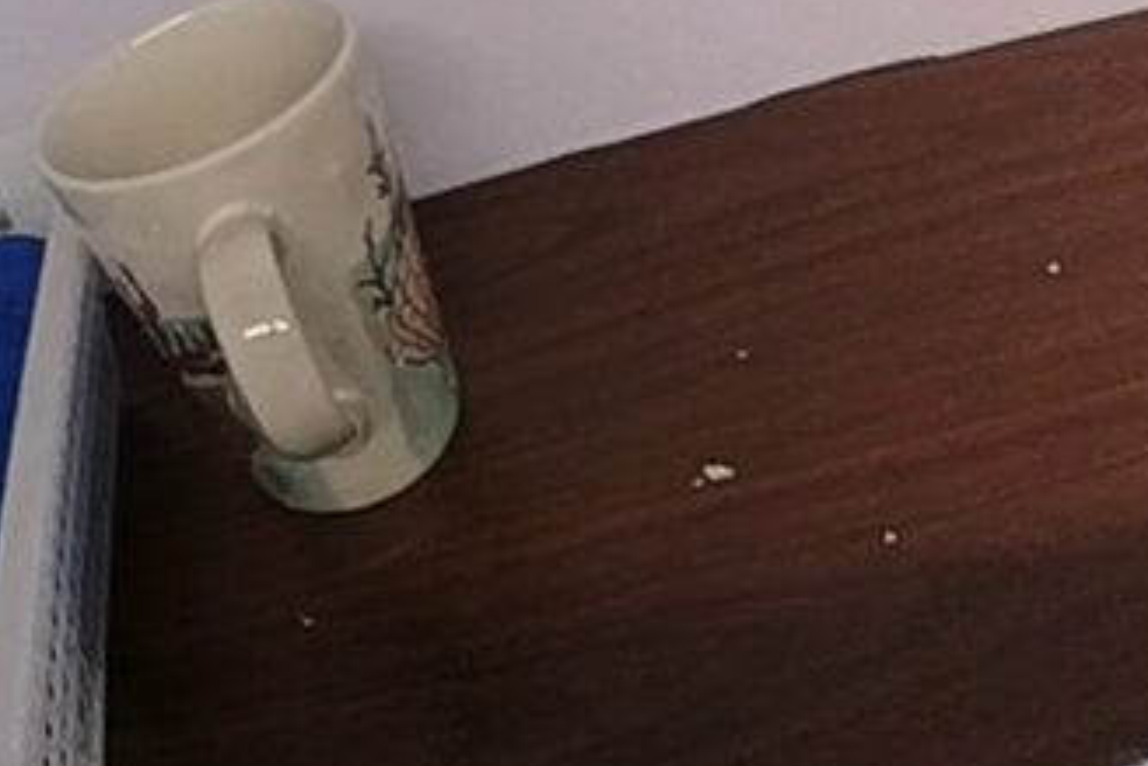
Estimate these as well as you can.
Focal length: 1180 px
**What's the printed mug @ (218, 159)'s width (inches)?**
3.1 inches.

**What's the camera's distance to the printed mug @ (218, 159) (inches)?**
10.3 inches.

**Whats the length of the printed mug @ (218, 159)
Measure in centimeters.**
15.5 centimeters.

